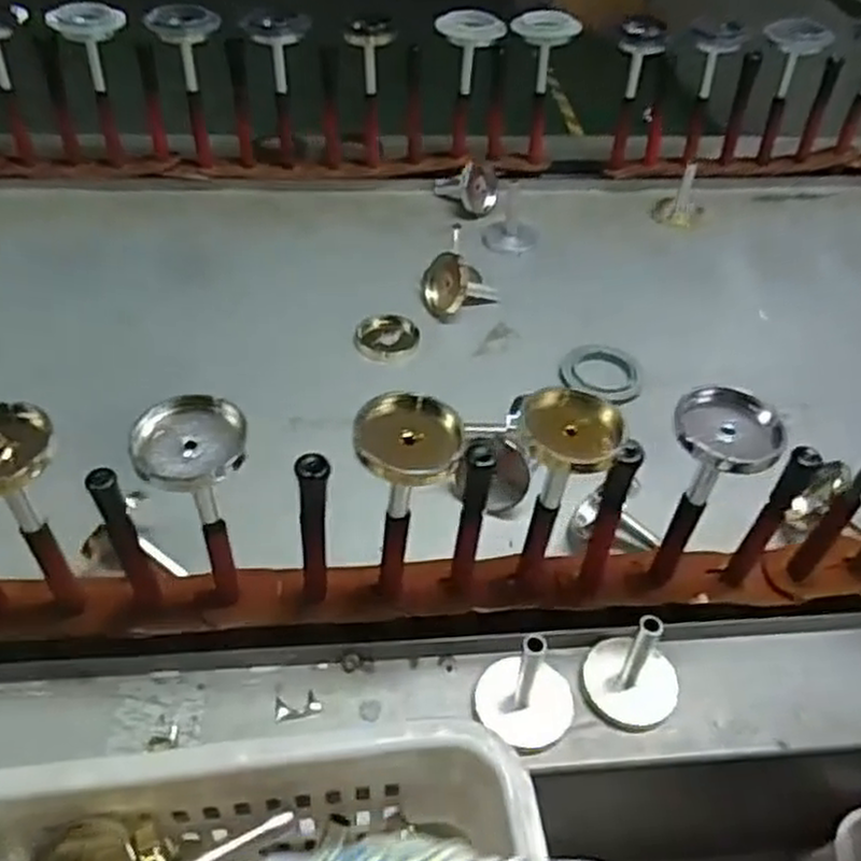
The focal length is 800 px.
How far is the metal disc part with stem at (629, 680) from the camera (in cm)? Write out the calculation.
Edges: (643, 616), (643, 731)
Physical span ≈ 7.7 cm
Apparent span = 731 − 616 = 115 px
Depth = focal length × physical span ÷ apparent span = 800 × 7.7 ÷ 115 = 53.6 cm
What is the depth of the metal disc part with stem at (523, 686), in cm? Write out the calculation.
Edges: (490, 730), (561, 674)
Physical span ≈ 5.9 cm
Apparent span = √((561 − 490)² + (730 − 674)²) = 90 px
Depth = focal length × physical span ÷ apparent span = 800 × 5.9 ÷ 90 = 52.4 cm
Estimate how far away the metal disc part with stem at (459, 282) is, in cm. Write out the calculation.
Edges: (443, 252), (493, 304)
Physical span ≈ 7.9 cm
Apparent span = √((493 − 443)² + (304 − 252)²) = 72 px
Depth = focal length × physical span ÷ apparent span = 800 × 7.9 ÷ 72 = 87.8 cm
